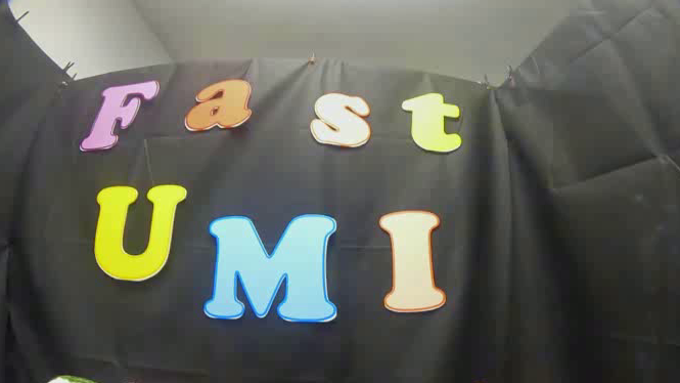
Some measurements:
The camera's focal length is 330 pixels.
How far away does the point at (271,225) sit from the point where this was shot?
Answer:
92.8 centimeters
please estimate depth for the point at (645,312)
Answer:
43.1 centimeters
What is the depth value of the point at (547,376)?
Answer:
60.2 centimeters
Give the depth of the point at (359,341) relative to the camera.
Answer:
77.7 centimeters
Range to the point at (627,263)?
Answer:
52.4 centimeters
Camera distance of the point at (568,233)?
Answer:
73.7 centimeters
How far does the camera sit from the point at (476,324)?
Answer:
81.2 centimeters
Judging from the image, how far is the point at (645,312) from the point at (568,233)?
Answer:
34.0 centimeters
